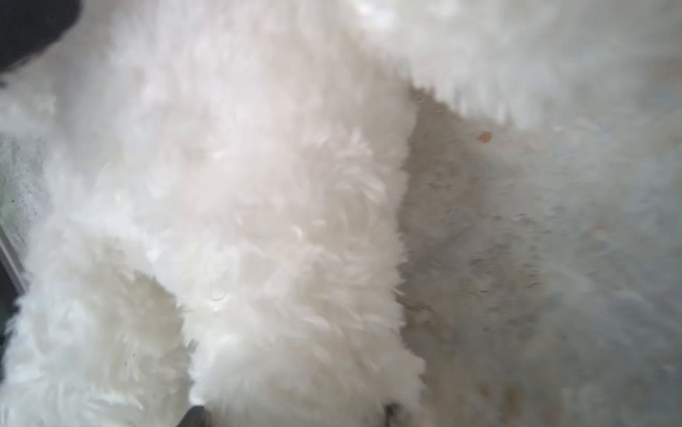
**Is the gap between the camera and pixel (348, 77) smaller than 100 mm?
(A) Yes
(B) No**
A

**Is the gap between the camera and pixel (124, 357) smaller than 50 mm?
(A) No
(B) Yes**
A

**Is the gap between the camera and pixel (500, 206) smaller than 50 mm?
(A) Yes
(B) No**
B

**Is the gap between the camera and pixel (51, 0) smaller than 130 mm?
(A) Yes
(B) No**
A

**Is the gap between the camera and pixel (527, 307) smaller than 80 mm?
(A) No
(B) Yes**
A

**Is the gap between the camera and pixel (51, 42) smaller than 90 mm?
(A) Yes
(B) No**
A

